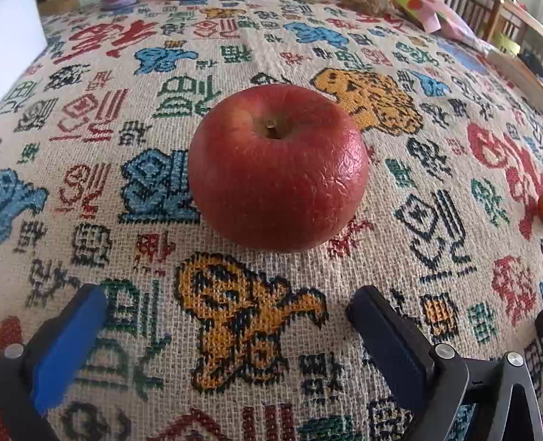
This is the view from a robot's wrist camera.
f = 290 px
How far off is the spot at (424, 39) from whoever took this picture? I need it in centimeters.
It's roughly 35.4 centimeters from the lens.
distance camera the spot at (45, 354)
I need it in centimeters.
I'd estimate 5.6 centimeters.
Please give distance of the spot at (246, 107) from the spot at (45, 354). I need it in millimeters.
Roughly 103 millimeters.
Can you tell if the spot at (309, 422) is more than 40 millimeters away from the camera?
yes
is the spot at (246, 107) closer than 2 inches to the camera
no
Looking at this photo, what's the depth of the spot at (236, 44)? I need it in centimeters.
Maybe 24.5 centimeters.
